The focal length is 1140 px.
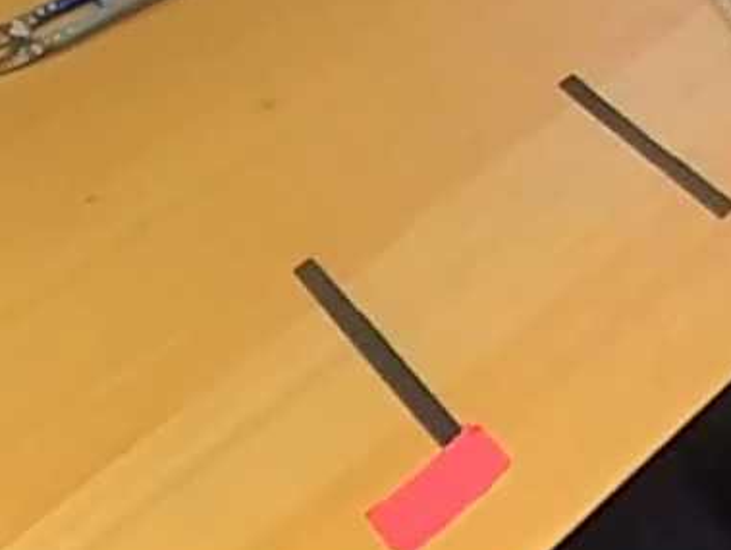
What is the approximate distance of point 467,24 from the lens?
1.603ft

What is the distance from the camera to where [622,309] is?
0.424 m

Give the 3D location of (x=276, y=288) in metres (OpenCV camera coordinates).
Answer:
(-0.033, 0.005, 0.422)

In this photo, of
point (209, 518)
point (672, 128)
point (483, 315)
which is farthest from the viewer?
point (672, 128)

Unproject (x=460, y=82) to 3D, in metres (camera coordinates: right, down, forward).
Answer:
(0.040, -0.081, 0.471)

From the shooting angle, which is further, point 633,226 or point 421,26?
point 421,26

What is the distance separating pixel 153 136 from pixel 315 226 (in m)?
0.075

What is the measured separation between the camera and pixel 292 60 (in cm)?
47.6

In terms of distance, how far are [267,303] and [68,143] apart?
4.10 inches

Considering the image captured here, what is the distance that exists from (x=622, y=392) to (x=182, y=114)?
0.653 ft

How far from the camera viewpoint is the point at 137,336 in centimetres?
40.7

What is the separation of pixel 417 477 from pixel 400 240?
91 millimetres

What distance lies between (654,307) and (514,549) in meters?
0.107

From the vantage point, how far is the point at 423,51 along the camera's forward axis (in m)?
0.480

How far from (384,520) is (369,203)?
12.3cm

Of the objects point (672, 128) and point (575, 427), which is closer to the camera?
point (575, 427)

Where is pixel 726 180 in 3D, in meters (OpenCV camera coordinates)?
(0.142, -0.038, 0.450)

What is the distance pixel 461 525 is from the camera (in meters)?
0.381

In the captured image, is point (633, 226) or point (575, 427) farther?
point (633, 226)

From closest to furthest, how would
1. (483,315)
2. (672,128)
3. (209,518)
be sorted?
(209,518)
(483,315)
(672,128)

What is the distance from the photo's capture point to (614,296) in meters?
0.427

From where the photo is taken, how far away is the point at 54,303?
40.9 cm

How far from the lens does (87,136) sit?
0.443 m
